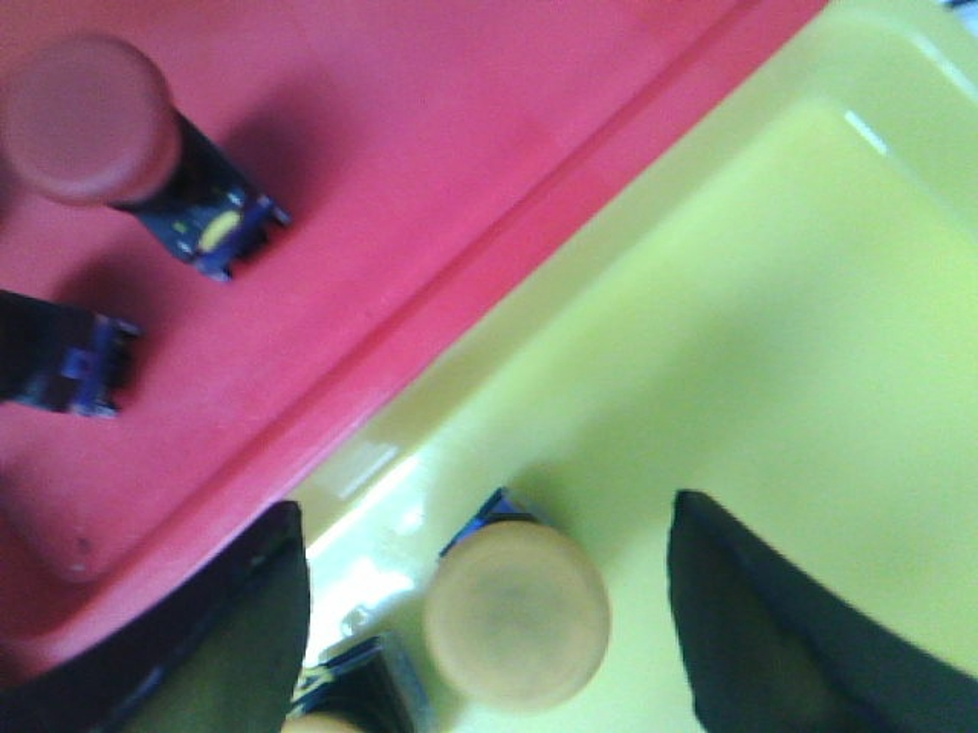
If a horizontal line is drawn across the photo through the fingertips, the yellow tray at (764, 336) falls above it.
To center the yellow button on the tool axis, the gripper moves 0 centimeters right and 3 centimeters down.
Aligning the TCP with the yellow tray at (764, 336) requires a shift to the right.
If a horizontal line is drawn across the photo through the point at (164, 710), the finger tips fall above it.
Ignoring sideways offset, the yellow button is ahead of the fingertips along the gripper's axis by 3 centimeters.
